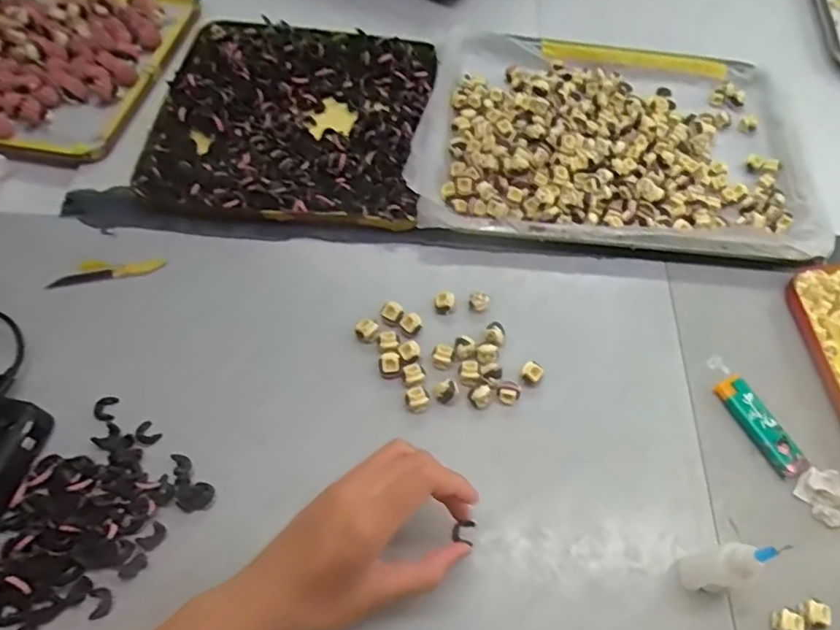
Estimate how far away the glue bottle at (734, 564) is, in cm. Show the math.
Edge pixels: (679, 579), (791, 547)
Physical size: about 6.7 cm
Size in pixels = sqrt((791 - 679)^2 + (579 - 547)^2) = 116 px
Focal length: about 570 px
Distance = focal length * physical size / size in pixels = 570 * 6.7 / 116 = 32.9 cm
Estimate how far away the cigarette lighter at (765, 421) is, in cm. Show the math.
Edge pixels: (724, 379), (799, 475)
Physical size: about 8.9 cm
Size in pixels = sqrt((799 - 724)^2 + (475 - 379)^2) = 122 px
Distance = focal length * physical size / size in pixels = 570 * 8.9 / 122 = 41.6 cm
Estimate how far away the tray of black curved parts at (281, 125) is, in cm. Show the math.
Edge pixels: (134, 169), (417, 199)
Physical size: about 25.4 cm
Size in pixels = sqrt((417 - 134)^2 + (199 - 169)^2) = 285 px
Distance = focal length * physical size / size in pixels = 570 * 25.4 / 285 = 50.8 cm
